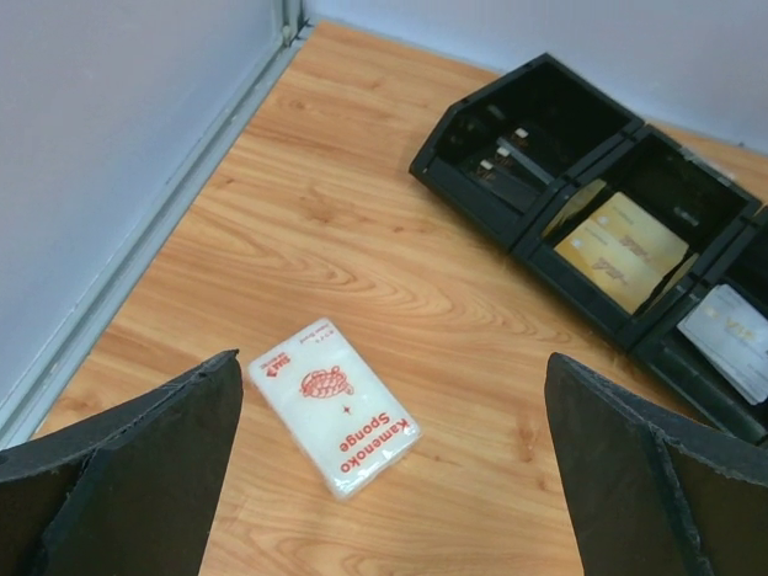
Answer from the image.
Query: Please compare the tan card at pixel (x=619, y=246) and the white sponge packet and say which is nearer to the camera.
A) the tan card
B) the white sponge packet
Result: B) the white sponge packet
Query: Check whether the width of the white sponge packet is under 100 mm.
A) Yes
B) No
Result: A) Yes
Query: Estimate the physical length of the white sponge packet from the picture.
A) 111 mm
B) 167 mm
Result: A) 111 mm
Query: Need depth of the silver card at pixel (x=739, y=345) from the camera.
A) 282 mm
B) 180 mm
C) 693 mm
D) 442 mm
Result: D) 442 mm
